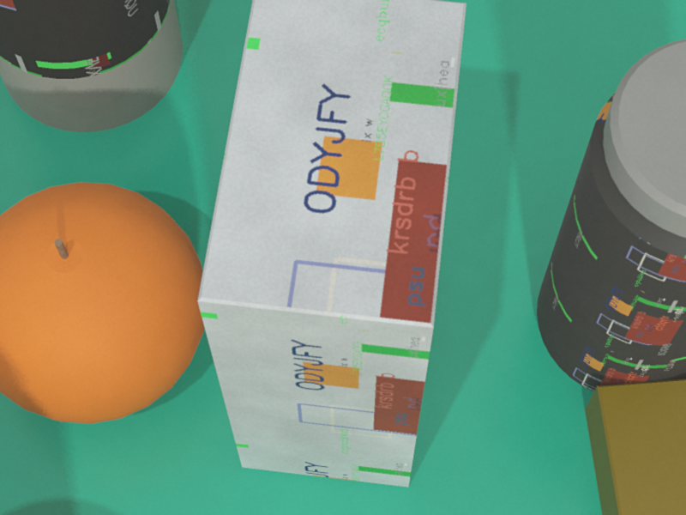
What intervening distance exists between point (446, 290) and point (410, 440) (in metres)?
0.10

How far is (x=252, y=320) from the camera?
1.130 feet

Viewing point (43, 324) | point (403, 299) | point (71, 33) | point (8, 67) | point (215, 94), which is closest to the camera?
point (403, 299)

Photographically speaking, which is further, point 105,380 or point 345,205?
point 105,380

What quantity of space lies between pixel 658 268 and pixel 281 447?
14.3 cm

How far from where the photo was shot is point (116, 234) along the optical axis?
43.4 cm

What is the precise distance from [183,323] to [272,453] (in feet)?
0.18

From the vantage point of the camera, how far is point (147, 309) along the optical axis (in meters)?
0.43

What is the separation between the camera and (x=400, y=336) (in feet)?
1.12

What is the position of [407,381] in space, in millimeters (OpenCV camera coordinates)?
(18, 35, 372)

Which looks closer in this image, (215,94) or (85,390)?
(85,390)

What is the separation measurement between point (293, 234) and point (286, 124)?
0.108 ft

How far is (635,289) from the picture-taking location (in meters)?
0.40

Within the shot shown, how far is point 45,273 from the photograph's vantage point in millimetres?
426

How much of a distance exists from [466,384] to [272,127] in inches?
6.68

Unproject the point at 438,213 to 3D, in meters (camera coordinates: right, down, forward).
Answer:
(0.025, -0.012, 0.346)

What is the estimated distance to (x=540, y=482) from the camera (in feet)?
1.56

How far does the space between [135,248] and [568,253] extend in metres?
0.14

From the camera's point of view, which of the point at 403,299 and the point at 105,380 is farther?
the point at 105,380

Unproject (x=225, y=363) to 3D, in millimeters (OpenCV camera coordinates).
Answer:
(-33, 30, 377)

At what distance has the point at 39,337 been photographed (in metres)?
0.42

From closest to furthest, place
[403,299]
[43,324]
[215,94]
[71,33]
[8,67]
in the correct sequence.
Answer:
[403,299], [43,324], [71,33], [8,67], [215,94]

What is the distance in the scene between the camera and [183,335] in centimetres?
44.4
